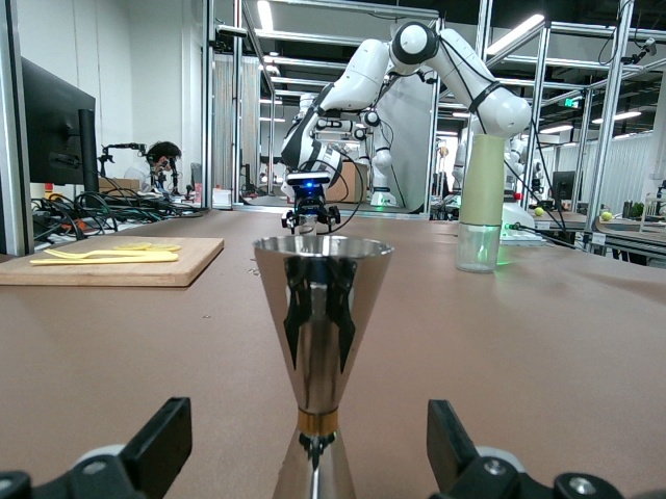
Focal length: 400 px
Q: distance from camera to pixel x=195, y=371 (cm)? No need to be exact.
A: 29 centimeters
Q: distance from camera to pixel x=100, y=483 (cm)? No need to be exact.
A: 10 centimeters
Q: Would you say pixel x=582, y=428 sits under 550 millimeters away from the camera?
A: Yes
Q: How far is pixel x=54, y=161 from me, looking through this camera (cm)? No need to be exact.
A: 117 centimeters
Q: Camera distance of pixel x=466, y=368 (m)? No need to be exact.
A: 0.31 meters
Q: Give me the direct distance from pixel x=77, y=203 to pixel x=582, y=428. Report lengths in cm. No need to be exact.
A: 115 centimeters
